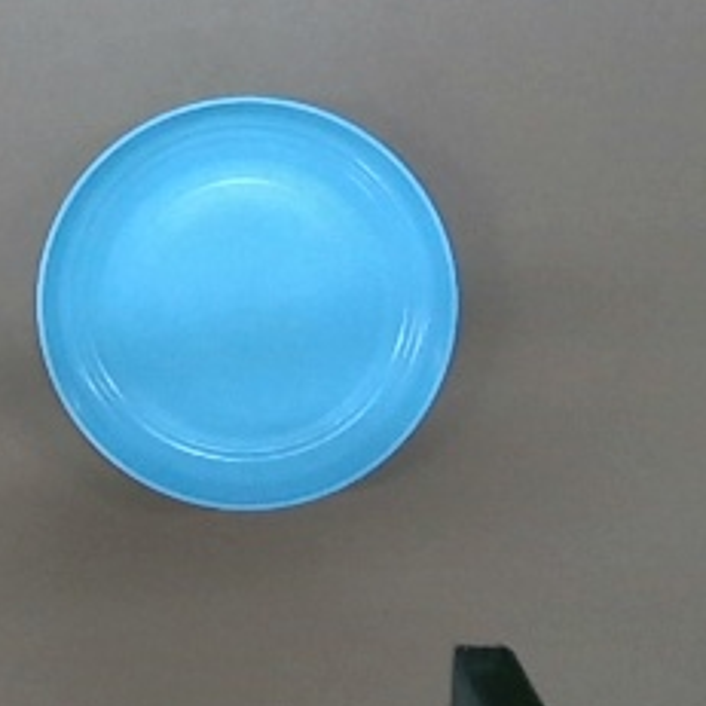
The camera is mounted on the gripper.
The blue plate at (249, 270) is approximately 19.7 cm in width.
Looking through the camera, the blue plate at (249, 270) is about 57.2 cm away.
